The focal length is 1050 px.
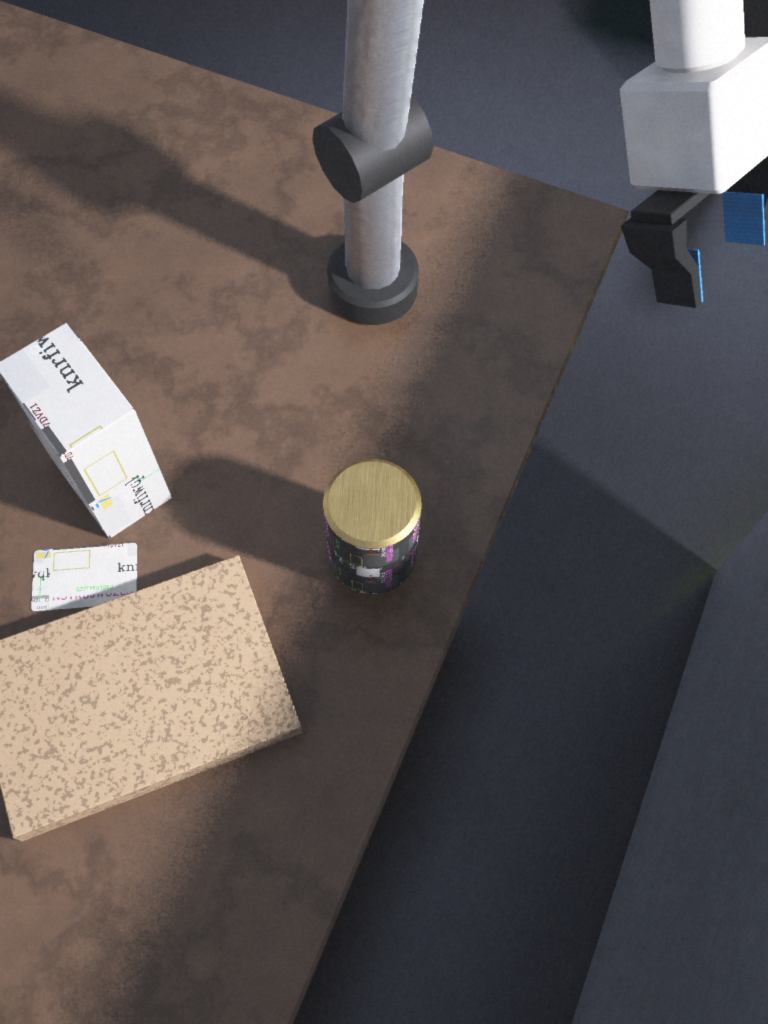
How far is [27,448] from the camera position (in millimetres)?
928

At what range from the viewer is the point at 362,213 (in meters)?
0.86

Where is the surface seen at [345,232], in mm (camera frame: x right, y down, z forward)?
(-33, -242, 913)

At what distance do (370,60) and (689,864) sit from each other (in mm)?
856

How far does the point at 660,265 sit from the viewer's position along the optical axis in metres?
0.54

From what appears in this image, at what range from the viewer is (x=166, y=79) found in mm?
1103

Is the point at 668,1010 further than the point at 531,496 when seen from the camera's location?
No

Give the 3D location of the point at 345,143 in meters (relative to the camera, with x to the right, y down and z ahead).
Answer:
(-0.029, -0.274, 0.784)

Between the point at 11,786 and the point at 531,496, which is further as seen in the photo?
the point at 531,496

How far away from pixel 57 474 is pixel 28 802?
11.16 inches

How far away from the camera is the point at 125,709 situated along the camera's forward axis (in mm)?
811

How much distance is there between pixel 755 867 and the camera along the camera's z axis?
2.933 feet

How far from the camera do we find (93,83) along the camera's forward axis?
43.31 inches

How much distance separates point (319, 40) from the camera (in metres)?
2.11

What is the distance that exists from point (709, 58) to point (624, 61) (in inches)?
69.80

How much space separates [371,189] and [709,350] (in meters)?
1.16

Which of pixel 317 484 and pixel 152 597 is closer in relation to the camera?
pixel 152 597

